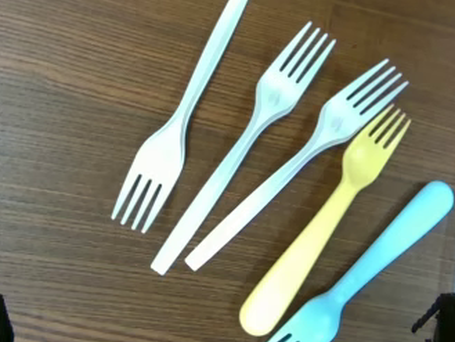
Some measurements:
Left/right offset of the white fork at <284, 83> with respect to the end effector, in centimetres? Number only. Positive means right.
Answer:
3.7
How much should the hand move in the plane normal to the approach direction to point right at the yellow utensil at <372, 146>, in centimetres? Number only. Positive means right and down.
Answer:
9.2, 4.4
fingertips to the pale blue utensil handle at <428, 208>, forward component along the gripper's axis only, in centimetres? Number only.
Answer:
16.3
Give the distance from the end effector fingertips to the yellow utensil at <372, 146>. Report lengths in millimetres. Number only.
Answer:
209
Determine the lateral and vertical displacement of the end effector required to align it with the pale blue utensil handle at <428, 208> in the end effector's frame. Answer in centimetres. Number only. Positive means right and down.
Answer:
12.6, 7.8
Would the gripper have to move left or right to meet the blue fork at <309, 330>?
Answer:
right
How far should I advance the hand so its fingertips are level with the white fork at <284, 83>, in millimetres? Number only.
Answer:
195
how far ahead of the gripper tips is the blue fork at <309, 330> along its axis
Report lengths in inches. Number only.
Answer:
4.3
